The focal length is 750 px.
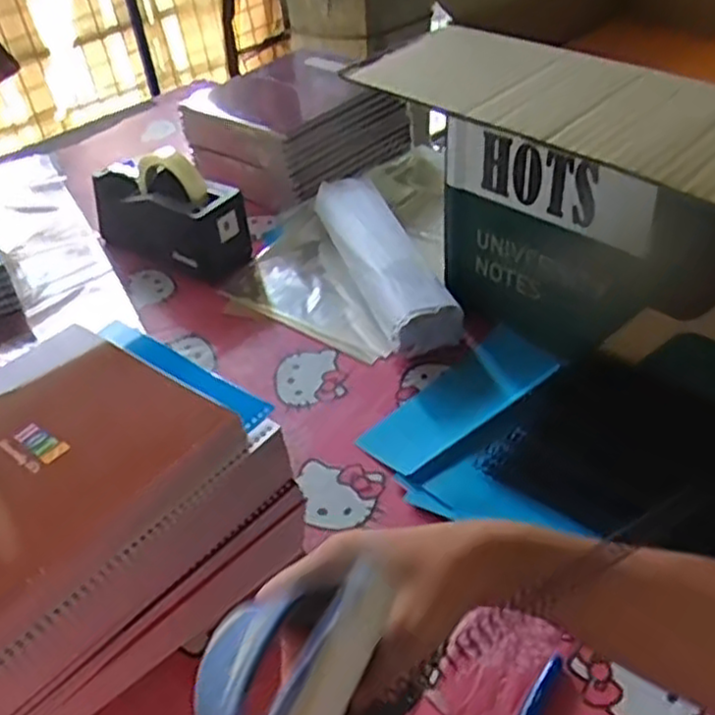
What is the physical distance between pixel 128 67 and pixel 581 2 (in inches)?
56.02

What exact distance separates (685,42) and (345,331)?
478 millimetres

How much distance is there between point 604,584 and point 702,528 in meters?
0.336

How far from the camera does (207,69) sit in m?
2.180

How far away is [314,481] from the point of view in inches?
25.78

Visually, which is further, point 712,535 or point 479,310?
point 479,310

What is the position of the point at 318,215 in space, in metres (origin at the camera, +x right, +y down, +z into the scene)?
(-0.048, -0.177, 0.934)

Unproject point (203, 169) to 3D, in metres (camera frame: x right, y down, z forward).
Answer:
(-0.221, -0.271, 1.079)

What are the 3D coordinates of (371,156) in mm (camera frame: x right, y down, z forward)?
(23, -320, 1194)

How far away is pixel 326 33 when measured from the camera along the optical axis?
86.49 inches

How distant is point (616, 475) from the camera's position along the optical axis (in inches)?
26.01

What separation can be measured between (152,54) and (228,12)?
24.7cm

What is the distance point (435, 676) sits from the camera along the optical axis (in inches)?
19.96

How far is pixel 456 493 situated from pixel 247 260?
46.2 cm

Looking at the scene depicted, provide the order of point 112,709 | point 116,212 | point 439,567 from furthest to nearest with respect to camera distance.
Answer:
point 116,212 > point 112,709 > point 439,567

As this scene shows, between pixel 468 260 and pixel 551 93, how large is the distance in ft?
0.650

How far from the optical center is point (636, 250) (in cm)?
63.0

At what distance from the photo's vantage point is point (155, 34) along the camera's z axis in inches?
79.01

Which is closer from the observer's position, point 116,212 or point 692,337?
point 692,337

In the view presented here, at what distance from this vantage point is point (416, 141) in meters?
1.115

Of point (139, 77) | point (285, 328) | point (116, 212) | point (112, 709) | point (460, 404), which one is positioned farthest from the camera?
point (139, 77)

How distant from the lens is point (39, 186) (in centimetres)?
103.5

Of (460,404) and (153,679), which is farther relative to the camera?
(460,404)
